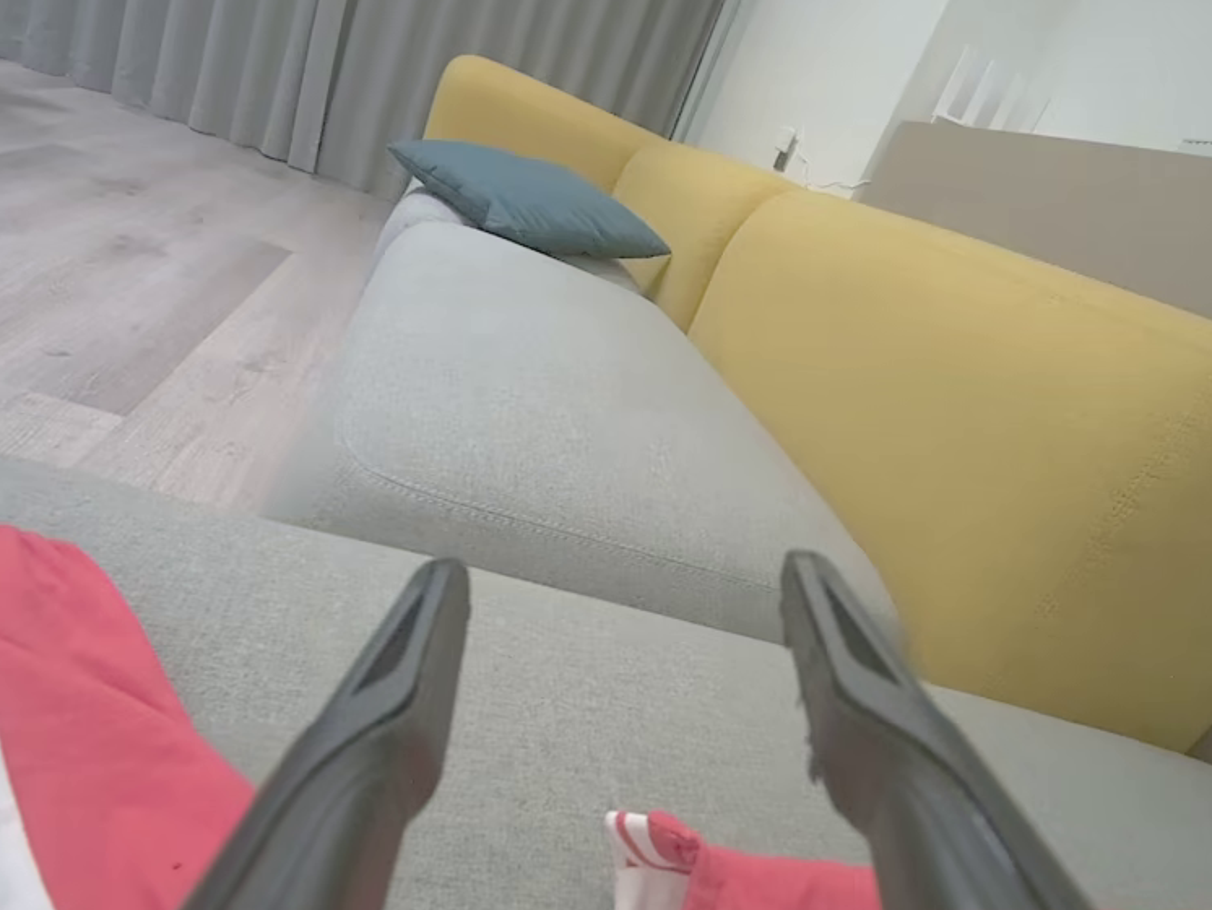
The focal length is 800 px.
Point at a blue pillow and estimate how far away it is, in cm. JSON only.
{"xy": [522, 197], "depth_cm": 159.3}
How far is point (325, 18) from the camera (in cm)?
308.9
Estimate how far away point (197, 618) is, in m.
0.318
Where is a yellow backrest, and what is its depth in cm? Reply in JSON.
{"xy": [1099, 478], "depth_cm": 65.7}
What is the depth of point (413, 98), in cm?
330.0
